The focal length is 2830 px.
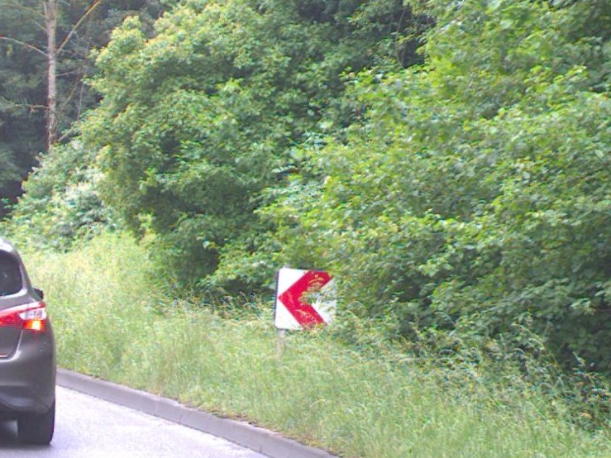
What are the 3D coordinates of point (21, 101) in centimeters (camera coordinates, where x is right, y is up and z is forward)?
(-676, 302, 6796)

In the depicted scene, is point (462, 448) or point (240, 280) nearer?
point (462, 448)

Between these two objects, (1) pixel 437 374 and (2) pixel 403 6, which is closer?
(1) pixel 437 374

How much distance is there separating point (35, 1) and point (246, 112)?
35.3 m

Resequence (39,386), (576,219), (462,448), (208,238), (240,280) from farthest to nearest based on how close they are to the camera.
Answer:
(208,238)
(240,280)
(39,386)
(576,219)
(462,448)

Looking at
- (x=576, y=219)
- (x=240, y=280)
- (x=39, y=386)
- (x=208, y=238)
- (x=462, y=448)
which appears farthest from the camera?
(x=208, y=238)

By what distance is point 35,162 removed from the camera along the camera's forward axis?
6792cm

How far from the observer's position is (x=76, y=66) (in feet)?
217

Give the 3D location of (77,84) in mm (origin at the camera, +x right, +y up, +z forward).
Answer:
(-5283, 3316, 66064)

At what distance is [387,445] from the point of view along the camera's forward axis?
17840 mm

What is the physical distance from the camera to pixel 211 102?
32903 mm

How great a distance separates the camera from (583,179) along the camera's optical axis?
20134mm

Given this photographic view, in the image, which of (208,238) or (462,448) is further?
(208,238)

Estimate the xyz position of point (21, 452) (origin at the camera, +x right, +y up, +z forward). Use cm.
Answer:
(-197, -155, 1974)

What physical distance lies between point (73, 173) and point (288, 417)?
40749 millimetres

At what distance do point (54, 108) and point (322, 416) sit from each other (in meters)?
49.0

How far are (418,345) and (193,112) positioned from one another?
14.7 meters

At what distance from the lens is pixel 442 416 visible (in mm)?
17394

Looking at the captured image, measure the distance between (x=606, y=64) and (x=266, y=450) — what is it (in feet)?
12.3

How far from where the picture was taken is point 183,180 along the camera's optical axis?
3265 cm

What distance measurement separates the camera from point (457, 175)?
2013 centimetres

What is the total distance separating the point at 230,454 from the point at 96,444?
3.53 feet

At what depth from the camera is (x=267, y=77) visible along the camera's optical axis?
111ft
